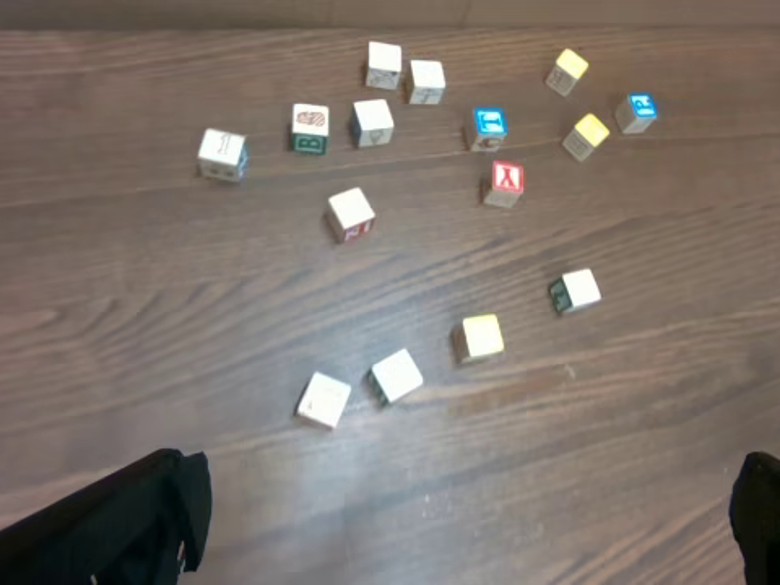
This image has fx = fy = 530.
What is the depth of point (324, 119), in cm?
45.9
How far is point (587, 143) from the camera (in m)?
0.541
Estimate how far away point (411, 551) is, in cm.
39.5
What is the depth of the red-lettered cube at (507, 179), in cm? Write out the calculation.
Real size ~ 4.1 cm
Edge pixels: (500, 204), (512, 162)
Size in the image = sqrt((512 - 500)**2 + (204 - 162)**2) = 44 px
Distance = focal length * real size / size in the image = 530 * 4.1 / 44 = 49.4 cm
